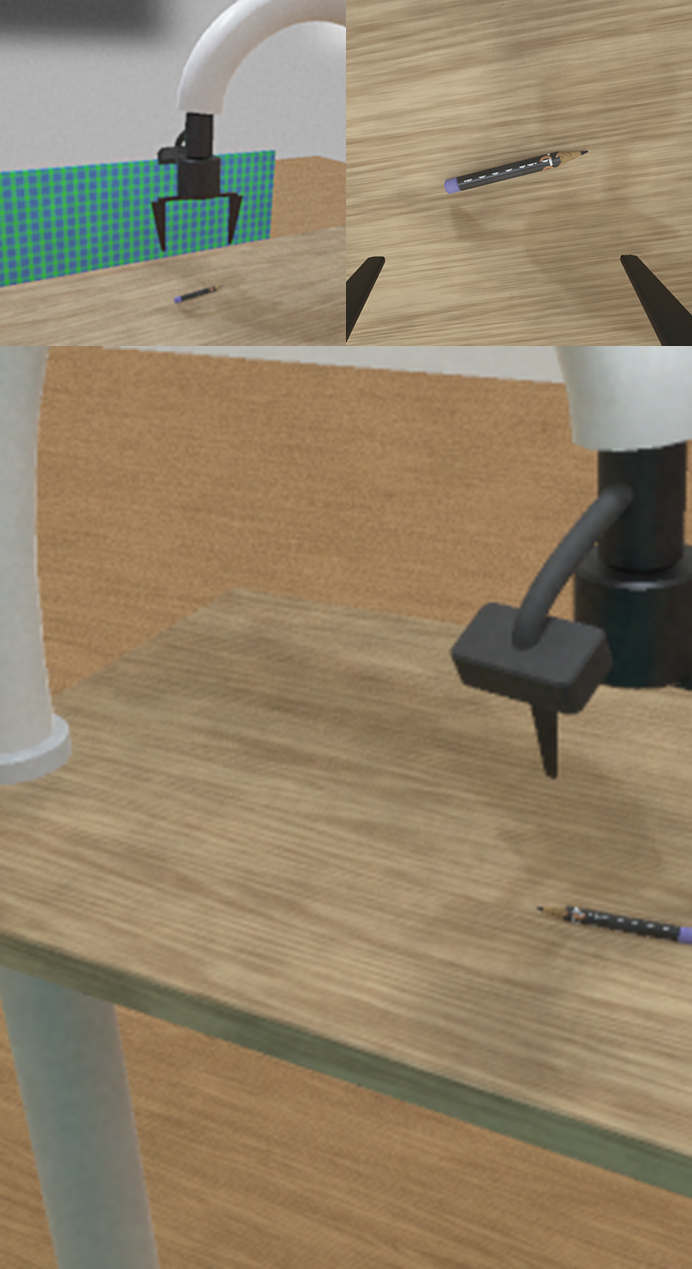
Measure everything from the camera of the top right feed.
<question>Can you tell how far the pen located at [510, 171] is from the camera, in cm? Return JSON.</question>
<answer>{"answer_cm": 21.3}</answer>
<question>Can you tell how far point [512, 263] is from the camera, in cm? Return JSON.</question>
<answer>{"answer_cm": 25.8}</answer>
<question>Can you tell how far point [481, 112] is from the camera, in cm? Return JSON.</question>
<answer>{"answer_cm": 20.5}</answer>
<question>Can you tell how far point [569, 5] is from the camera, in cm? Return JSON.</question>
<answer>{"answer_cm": 18.1}</answer>
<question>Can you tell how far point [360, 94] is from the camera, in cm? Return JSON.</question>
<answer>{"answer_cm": 19.6}</answer>
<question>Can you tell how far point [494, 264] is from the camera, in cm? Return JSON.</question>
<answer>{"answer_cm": 25.8}</answer>
